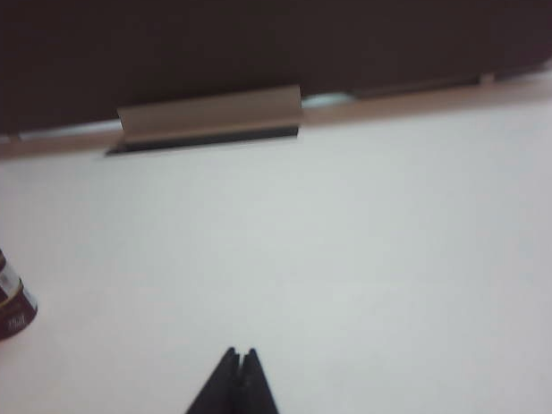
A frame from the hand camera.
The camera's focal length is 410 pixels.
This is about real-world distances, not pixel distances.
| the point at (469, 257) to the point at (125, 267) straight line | 35 centimeters |
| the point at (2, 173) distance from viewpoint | 80 centimeters |
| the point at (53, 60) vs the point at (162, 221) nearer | the point at (162, 221) |
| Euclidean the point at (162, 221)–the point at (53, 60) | 52 centimeters |
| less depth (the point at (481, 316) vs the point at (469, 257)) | the point at (481, 316) |
